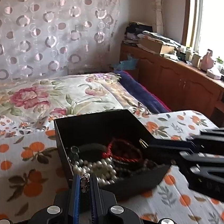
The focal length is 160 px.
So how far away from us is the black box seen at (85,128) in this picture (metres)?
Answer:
It's roughly 0.254m from the lens.
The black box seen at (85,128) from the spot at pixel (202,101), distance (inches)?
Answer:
Estimated: 53.1in.
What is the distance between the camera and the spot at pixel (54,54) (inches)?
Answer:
It's roughly 72.4in from the lens.
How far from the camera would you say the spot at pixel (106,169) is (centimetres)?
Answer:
Estimated at 19.4cm.
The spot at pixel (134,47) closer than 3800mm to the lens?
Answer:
Yes.
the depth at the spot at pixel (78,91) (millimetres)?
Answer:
I'd estimate 1095mm.
